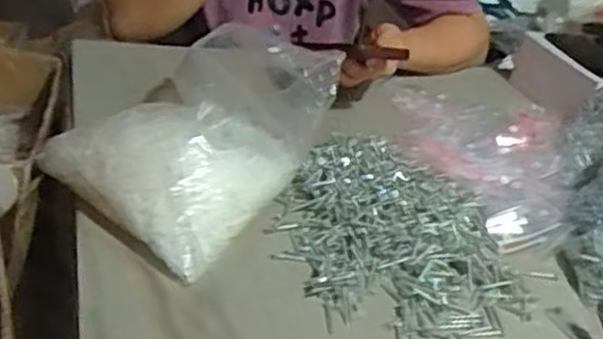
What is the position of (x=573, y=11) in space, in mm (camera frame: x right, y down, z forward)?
(441, -257, 1206)

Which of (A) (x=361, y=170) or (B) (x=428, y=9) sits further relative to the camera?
(B) (x=428, y=9)

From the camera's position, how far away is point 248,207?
0.633 m

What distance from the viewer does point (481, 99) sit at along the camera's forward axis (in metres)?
0.963

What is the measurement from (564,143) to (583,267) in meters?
0.197

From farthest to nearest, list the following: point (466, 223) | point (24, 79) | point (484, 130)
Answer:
point (484, 130), point (24, 79), point (466, 223)

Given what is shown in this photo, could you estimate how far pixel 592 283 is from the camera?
2.187 feet

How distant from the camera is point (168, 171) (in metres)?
0.604

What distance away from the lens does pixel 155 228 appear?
23.57 inches

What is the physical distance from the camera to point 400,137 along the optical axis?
0.836m

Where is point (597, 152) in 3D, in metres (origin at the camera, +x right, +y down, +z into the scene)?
(0.320, -0.019, 0.803)

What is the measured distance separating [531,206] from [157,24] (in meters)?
0.588

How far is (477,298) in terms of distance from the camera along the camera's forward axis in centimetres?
63.2

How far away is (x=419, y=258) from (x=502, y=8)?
0.801 meters

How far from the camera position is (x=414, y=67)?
3.318 ft

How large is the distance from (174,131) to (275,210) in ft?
0.407

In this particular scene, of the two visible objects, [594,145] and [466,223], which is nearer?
[466,223]

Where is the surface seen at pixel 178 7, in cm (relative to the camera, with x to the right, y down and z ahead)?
(-16.7, -22.2, 103.5)

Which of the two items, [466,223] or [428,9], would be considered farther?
[428,9]

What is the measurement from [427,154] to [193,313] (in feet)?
1.125

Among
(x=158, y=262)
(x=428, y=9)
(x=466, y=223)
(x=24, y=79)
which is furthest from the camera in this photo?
(x=428, y=9)

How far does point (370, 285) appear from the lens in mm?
624

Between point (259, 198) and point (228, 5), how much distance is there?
1.530ft
